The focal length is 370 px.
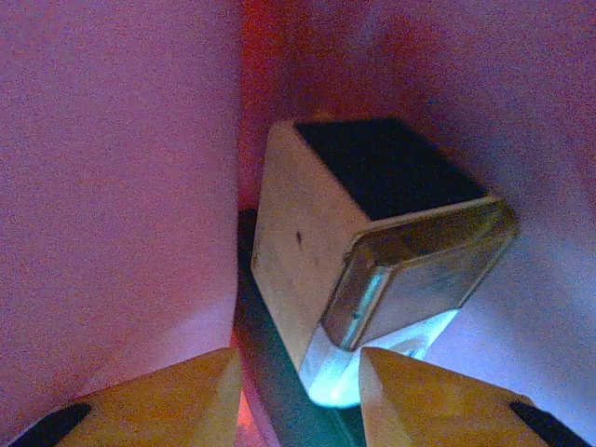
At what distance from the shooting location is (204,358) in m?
0.08

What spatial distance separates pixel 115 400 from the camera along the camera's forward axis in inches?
2.56

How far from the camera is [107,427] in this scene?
58 mm

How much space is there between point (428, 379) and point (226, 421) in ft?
0.14

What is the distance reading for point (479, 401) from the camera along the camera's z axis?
0.212 feet

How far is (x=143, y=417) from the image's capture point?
0.195ft

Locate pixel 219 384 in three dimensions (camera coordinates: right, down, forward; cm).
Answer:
(-1.6, 3.1, 7.2)

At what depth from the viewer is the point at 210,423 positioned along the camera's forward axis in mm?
64

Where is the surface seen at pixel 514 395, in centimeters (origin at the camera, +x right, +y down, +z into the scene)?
(4.0, 3.1, 6.7)

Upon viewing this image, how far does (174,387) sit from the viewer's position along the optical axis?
7.1cm

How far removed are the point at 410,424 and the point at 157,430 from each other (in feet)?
0.13

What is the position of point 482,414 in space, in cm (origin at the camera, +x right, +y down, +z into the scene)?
(3.1, 3.1, 6.1)

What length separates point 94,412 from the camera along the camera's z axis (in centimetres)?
6.1

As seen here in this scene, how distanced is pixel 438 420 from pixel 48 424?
0.06m

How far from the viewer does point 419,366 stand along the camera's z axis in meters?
0.08
